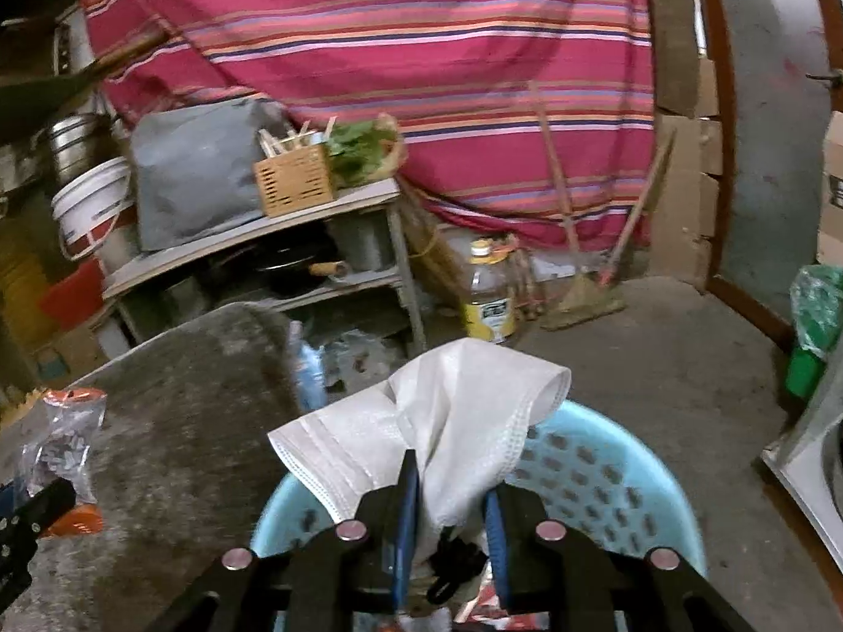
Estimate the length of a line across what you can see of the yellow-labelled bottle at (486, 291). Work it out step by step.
Real span ≈ 12.5 cm
Endpoints: (468, 291), (511, 291)
Apparent span = 511 - 468 = 43 px
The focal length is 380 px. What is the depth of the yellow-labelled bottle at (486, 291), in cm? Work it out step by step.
Distance = focal length · real span / apparent span = 380 · 12.5 / 43 = 110.5 cm
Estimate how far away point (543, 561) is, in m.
0.069
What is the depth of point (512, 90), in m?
0.951
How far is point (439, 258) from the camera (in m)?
1.081
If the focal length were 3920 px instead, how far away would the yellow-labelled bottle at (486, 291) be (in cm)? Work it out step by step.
Distance = focal length · real span / apparent span = 3920 · 12.5 / 43 = 1139.5 cm
